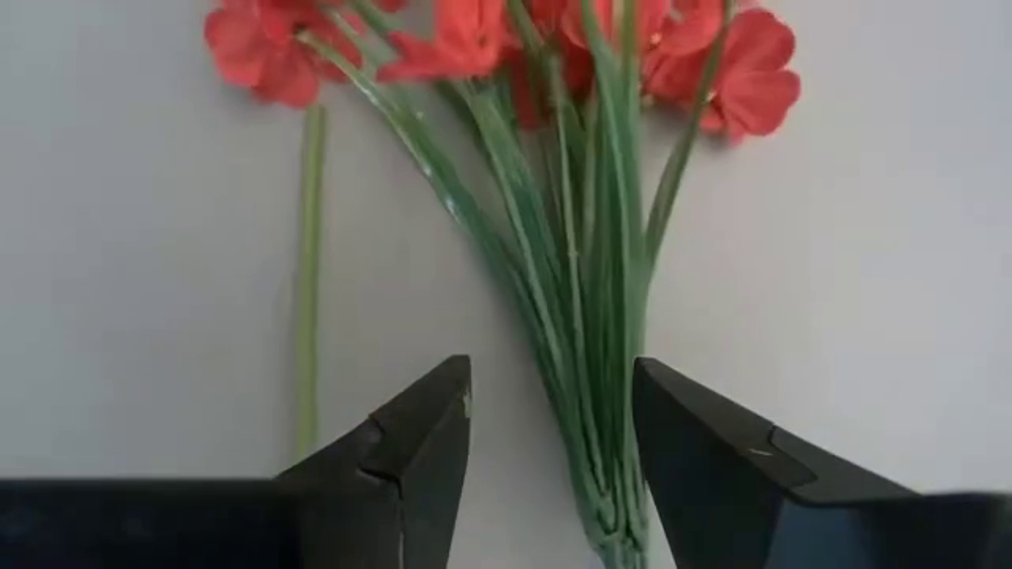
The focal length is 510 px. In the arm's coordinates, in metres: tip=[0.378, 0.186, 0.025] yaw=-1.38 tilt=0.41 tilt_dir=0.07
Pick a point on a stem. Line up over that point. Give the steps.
Stem: at (313, 128)
Going straight down, the gripper lands at: (548, 365)
Offset right in the image ≈ -0.060 m
Offset up in the image ≈ 0.059 m
Image right, in the arm's axes = (cos(yaw), sin(yaw)) = (cos(-1.38), sin(-1.38)) = (0.190, -0.982)
Image up, in the arm's axes = (-sin(yaw), cos(yaw)) = (0.982, 0.190)
Move = offset right × image right + offset up × image up = -0.060 × (0.190, -0.982) + 0.059 × (0.982, 0.190) = (0.047, 0.070) m
Goal = tip + move = (0.378, 0.186) + (0.047, 0.070) = (0.425, 0.256) m
Distance to move = √(0.047² + 0.070²) = 0.084 m
Lined up before the move (within 0.02 m)? 0.084 ≥ 0.02, so no
